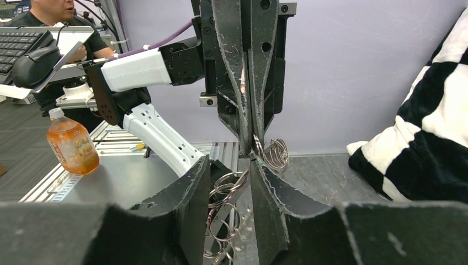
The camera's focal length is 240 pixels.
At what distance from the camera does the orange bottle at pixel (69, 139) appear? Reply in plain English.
Looking through the camera, the orange bottle at pixel (69, 139) is about 642 millimeters away.
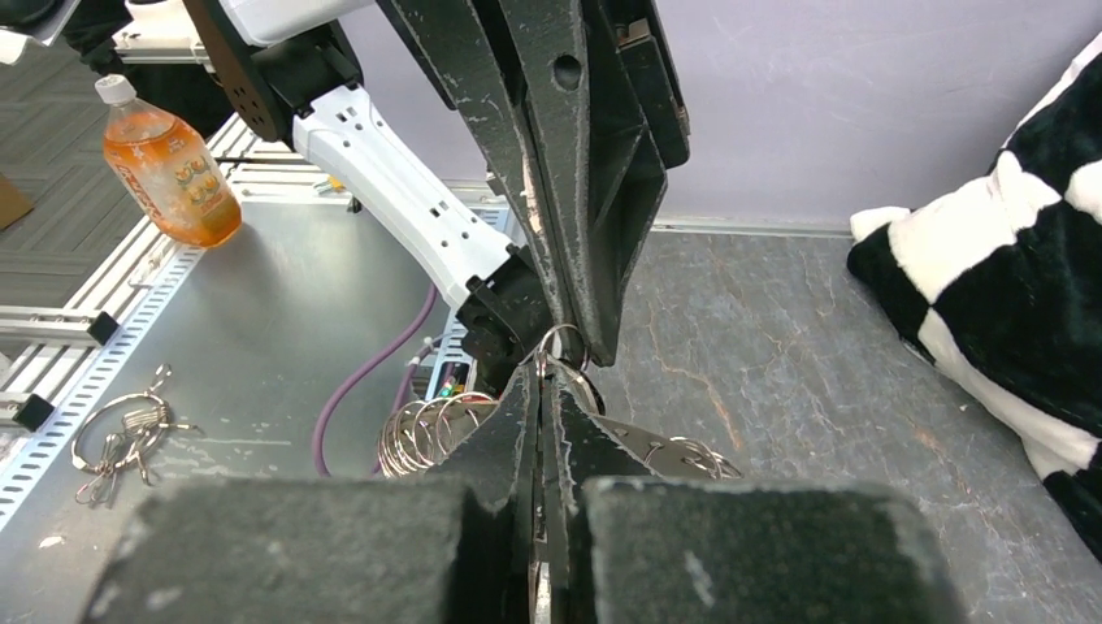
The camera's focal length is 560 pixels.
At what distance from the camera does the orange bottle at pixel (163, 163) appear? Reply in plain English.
Looking through the camera, the orange bottle at pixel (163, 163) is about 607 millimeters away.
